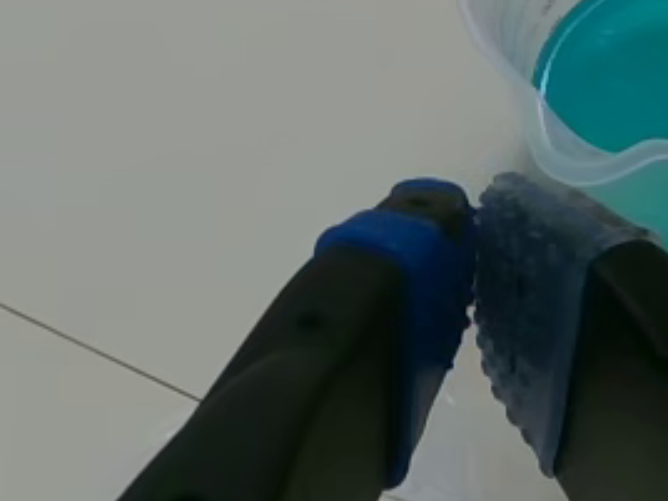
[request] Distance of the spot at pixel <295, 93> from the lens? (in m) Reply in plain English.
[reply] I'd say 0.303 meters.
[request] Distance of the spot at pixel <419, 469> from the lens? (in m) Reply in plain English.
[reply] I'd say 0.250 meters.
[request] Distance of the spot at pixel <534, 73> from the lens? (in m) Reply in plain English.
[reply] I'd say 0.245 meters.
